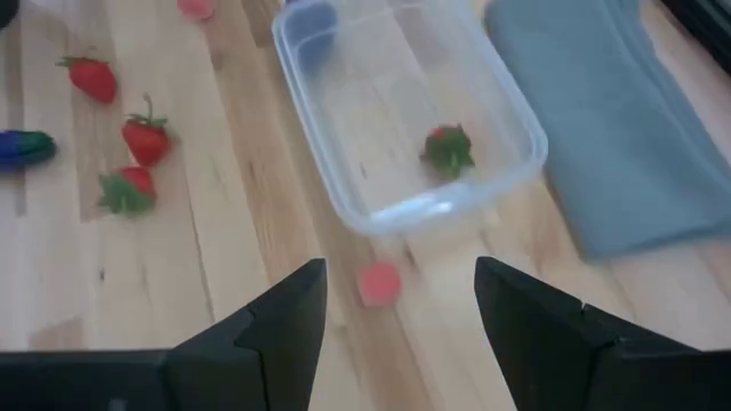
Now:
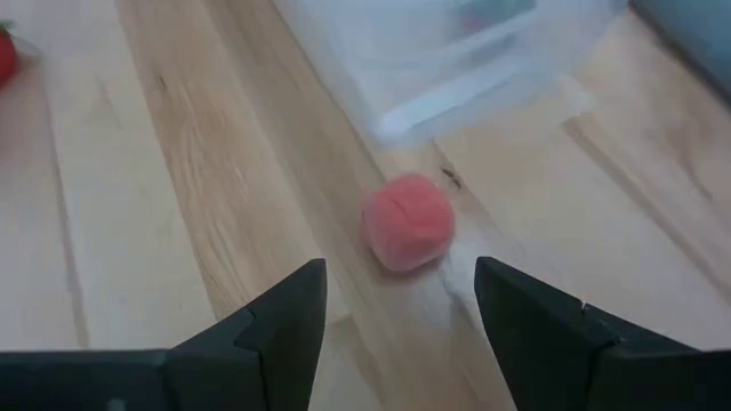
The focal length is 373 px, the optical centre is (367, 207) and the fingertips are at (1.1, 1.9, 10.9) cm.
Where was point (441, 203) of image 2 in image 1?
[397, 278]
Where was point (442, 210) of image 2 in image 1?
[397, 282]
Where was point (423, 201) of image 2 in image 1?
[386, 277]
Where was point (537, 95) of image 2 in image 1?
[467, 212]
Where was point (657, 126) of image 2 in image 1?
[531, 238]
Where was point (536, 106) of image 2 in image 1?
[465, 219]
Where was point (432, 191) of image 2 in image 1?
[392, 272]
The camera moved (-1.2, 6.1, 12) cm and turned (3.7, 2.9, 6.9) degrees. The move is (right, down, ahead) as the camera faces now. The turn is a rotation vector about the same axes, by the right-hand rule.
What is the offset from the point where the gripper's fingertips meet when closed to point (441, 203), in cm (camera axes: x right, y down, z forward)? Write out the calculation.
In image 1: (397, 278)
Lens distortion: small
Corrected for the turn = (397, 278) rotated by (-3.7, -2.9, -6.9) degrees = (388, 300)
Shift in y = 300 - 203 = 97 px
Pixels from centre = 300 - 207 = 93 px
Depth = (focal length * move down - pixels from centre * move ahead) / shift = (373 * 6.1 - 93 * 12) / 97 = (2275.3 - 1116) / 97 = 1159.3 / 97 = 12.0 cm
Right of the camera = (x - centre x) * depth / focal length = (441 - 367) * 12.0 / 373 = 2.4 cm
Down from the camera = (y - centre y) * depth / focal length = (203 - 207) * 12.0 / 373 = -0.1 cm
Offset = (right, down, depth) - fingertips = (2.4, -0.1, 12.0) - (1.1, 1.9, 10.9) = (1.3, -2.0, 1.1) cm
If I closed now, would that point be between the fingertips? no
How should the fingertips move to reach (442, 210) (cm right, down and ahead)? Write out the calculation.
In image 1: (397, 282)
Lens distortion: small
Corrected for the turn = (397, 282) rotated by (-3.7, -2.9, -6.9) degrees = (389, 304)
Shift in y = 304 - 210 = 94 px
Pixels from centre = 304 - 207 = 97 px
Depth = (focal length * move down - pixels from centre * move ahead) / shift = (373 * 6.1 - 97 * 12) / 94 = (2275.3 - 1164) / 94 = 1111.3 / 94 = 11.8 cm
Right of the camera = (x - centre x) * depth / focal length = (442 - 367) * 11.8 / 373 = 2.4 cm
Down from the camera = (y - centre y) * depth / focal length = (210 - 207) * 11.8 / 373 = 0.1 cm
Offset = (right, down, depth) - fingertips = (2.4, 0.1, 11.8) - (1.1, 1.9, 10.9) = (1.3, -1.8, 0.9) cm
If I closed now, would that point be between the fingertips? no
